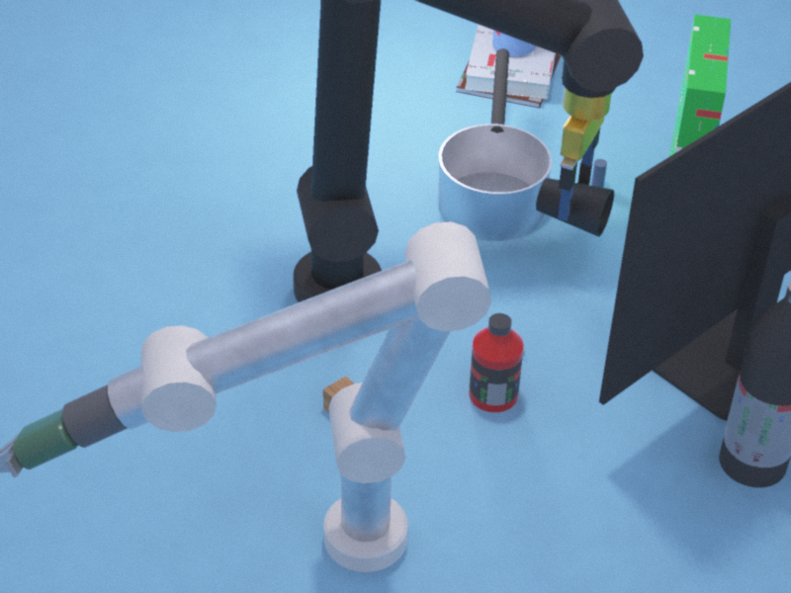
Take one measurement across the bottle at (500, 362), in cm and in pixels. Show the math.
Real size ≈ 6.6 cm
Edges: (470, 360), (521, 365)
Size in the image = √((521 - 470)² + (365 - 360)²) = 51 px
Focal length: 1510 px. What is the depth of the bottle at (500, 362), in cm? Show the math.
Distance from the camera = focal length · real size / size in the image = 1510 · 6.6 / 51 = 195.4 cm
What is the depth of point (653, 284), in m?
1.806
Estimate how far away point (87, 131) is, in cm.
246.1
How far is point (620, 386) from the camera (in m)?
1.899
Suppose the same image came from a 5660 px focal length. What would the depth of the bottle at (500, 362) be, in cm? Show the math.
Distance from the camera = focal length · real size / size in the image = 5660 · 6.6 / 51 = 732.5 cm
